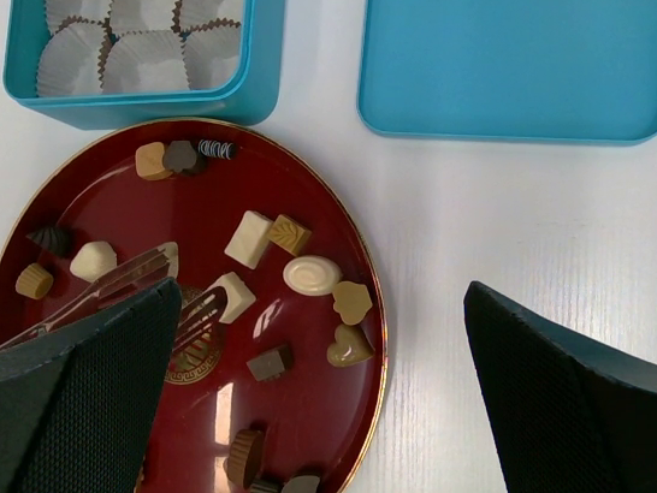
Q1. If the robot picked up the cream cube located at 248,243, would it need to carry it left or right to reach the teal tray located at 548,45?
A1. Right.

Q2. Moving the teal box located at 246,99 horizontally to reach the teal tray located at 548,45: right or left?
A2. Right.

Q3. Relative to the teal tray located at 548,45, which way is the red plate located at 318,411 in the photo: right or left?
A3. Left.

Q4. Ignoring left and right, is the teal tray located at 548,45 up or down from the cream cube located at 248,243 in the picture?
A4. Up.

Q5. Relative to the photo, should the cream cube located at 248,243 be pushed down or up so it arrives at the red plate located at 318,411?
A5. Down.

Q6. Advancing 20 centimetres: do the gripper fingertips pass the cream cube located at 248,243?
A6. Yes.

